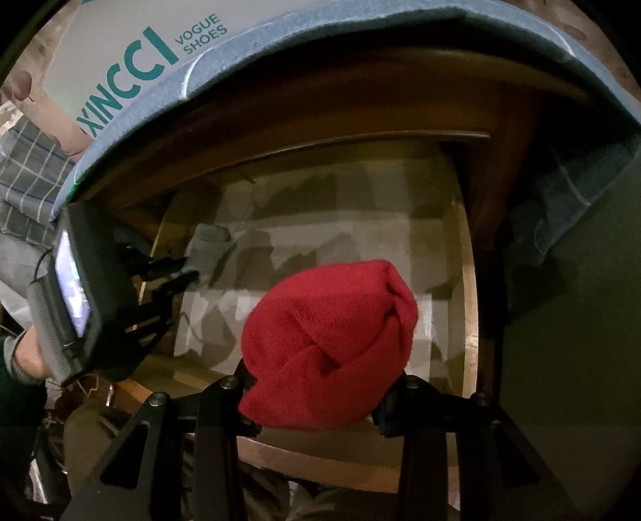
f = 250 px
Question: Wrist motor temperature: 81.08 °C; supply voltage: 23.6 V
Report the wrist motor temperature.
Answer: The wrist motor temperature is 81.08 °C.

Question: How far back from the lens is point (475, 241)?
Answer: About 8.5 inches

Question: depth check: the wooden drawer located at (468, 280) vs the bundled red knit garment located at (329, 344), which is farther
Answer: The wooden drawer

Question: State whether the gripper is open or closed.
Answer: The gripper is partly open, with its jaws apart on either side of the item between them.

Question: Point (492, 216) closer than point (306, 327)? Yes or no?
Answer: No

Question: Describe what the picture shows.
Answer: A bundled piece of red knit fabric is between the jaws of a black gripper in front of an open wooden drawer, with another black device held by a hand at the left and a blue cloth draped over the furniture.

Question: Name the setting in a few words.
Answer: An open drawer in wooden furniture

